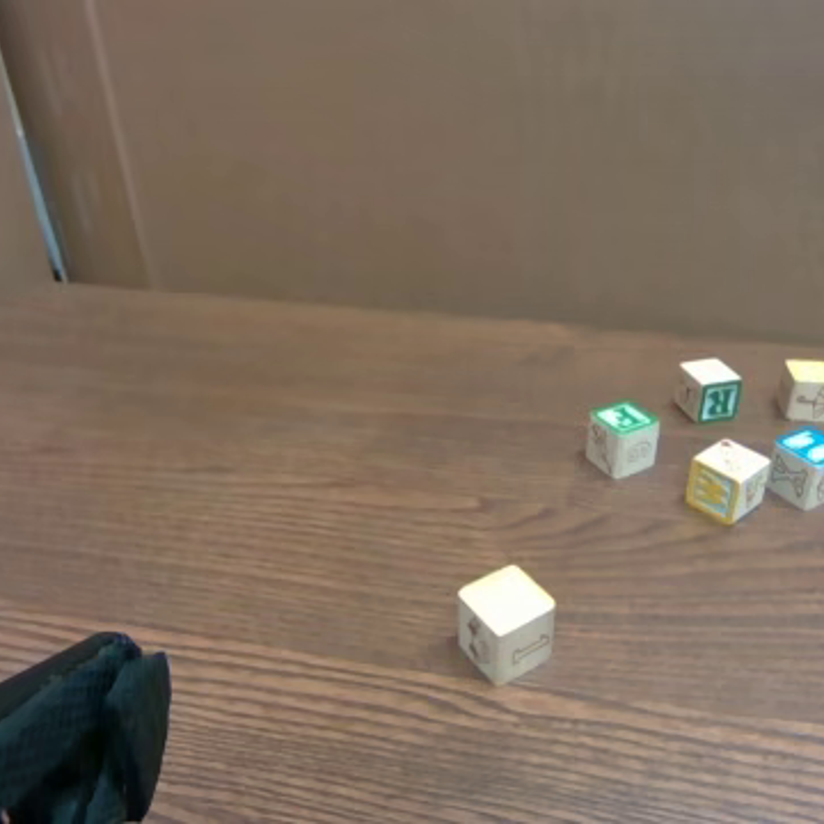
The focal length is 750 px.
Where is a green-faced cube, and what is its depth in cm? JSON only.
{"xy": [621, 447], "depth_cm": 41.6}
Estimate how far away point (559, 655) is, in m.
0.32
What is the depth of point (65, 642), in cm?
31.4
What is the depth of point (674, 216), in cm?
57.9
